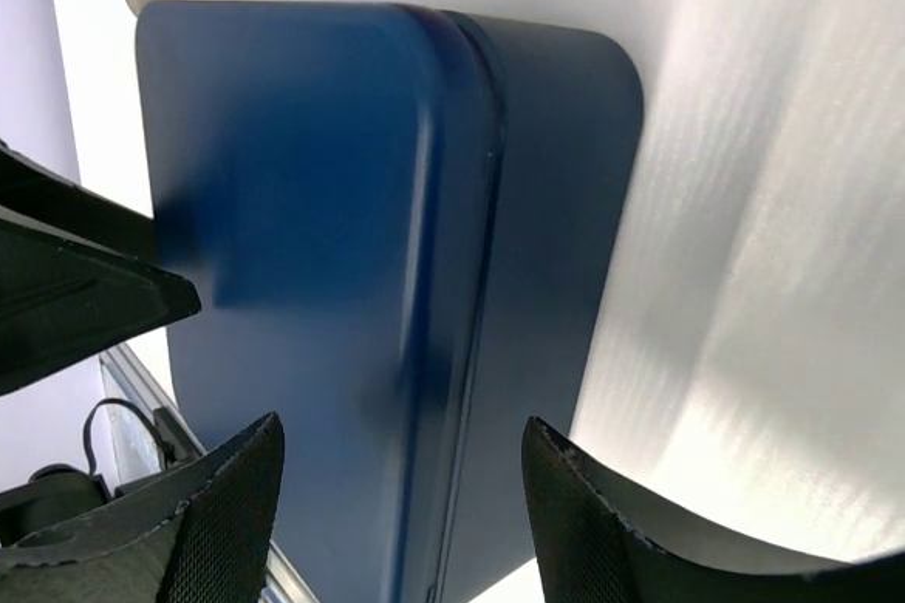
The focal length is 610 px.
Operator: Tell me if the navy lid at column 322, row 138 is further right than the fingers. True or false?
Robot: false
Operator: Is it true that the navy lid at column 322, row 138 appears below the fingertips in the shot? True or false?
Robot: false
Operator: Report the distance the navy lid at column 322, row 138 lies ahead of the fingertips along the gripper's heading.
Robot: 4.8 cm
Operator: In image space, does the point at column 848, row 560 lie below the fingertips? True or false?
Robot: true
